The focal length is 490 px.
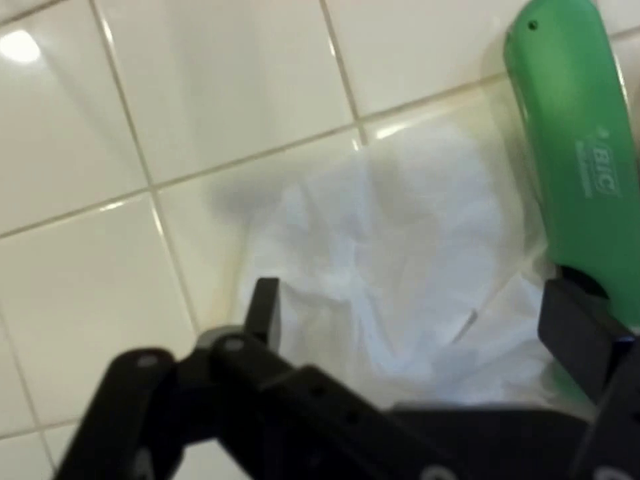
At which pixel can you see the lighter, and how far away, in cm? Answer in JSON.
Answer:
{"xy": [585, 166], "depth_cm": 19.4}

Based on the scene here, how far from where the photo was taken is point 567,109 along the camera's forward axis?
0.193 m

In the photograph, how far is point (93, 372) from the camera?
27.2 centimetres

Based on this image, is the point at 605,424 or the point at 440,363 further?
the point at 440,363

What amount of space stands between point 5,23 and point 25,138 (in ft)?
0.194

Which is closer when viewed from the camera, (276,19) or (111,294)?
(276,19)

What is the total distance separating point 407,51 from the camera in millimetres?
224

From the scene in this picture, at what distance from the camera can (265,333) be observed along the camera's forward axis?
125mm

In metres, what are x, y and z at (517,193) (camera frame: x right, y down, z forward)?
(0.090, -0.021, 0.223)

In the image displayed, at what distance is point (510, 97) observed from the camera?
219mm

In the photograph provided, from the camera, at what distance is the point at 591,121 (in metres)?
0.192

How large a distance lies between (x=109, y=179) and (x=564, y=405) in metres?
0.251

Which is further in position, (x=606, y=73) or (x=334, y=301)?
(x=334, y=301)

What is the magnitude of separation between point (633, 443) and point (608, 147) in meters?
0.149

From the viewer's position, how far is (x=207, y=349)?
0.377 feet

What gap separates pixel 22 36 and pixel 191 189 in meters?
0.120

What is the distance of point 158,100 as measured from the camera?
0.247 meters

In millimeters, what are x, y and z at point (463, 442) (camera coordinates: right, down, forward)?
(25, 36, 87)
